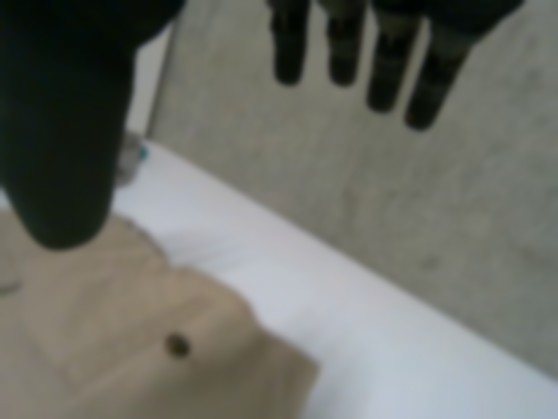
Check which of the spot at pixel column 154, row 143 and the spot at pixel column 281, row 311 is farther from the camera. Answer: spot at pixel column 154, row 143
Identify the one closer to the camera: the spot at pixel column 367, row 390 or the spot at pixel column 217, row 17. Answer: spot at pixel column 367, row 390
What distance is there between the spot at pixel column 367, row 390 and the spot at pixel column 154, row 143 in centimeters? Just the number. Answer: 81.6
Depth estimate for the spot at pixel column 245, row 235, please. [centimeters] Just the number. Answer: 60.0
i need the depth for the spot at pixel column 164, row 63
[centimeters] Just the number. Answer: 89.7
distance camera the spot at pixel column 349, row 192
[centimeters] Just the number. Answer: 67.5
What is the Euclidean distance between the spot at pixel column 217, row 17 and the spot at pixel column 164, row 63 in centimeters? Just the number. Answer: 19.6
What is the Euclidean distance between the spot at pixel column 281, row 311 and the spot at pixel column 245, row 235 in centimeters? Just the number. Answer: 20.0
